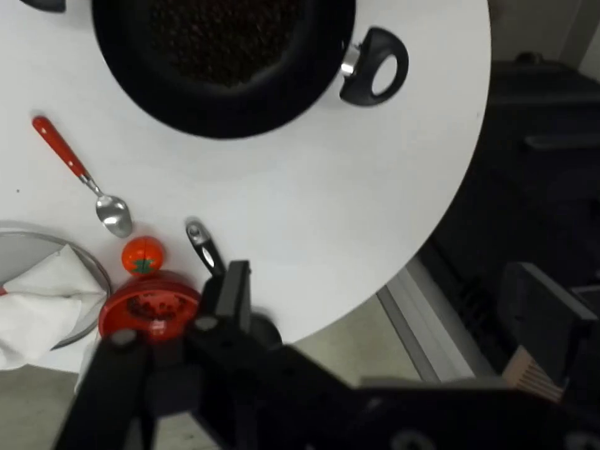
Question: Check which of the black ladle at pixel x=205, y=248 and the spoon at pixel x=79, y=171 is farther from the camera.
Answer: The black ladle is the more distant one.

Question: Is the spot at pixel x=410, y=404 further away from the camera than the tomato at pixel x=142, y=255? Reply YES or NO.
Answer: NO.

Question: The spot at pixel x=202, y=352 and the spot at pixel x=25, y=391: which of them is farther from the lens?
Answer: The spot at pixel x=25, y=391 is more distant.

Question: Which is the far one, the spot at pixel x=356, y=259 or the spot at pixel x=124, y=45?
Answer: The spot at pixel x=356, y=259.

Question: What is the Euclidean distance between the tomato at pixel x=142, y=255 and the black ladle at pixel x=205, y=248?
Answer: Estimated: 8.9 centimetres.

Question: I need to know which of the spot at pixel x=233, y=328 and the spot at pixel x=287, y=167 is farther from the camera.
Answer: The spot at pixel x=287, y=167, it's more distant.

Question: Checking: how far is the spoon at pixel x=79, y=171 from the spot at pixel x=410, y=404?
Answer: Close to 57.7 centimetres.

